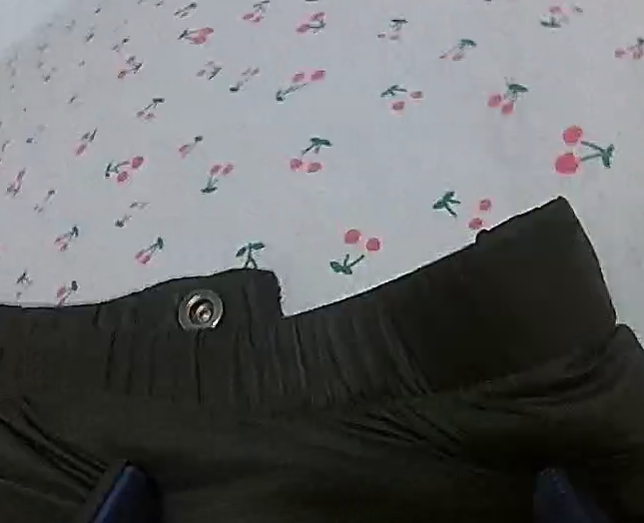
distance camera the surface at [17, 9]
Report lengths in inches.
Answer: Depth: 20.5 in.
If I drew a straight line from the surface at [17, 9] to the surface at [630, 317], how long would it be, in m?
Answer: The distance is about 0.602 m.
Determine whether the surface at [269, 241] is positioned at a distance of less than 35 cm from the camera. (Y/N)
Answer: Y
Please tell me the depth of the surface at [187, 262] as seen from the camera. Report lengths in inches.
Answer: Maybe 7.6 in.
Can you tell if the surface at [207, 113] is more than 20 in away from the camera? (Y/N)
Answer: N
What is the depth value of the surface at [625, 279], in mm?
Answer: Maybe 130 mm.
